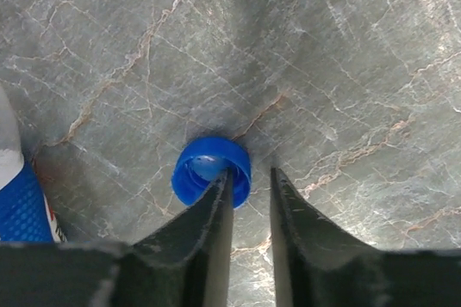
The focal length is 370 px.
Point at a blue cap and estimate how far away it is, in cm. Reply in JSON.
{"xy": [214, 154], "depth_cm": 13.9}
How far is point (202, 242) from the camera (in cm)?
7.9
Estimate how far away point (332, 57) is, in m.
0.126
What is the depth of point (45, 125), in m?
0.151
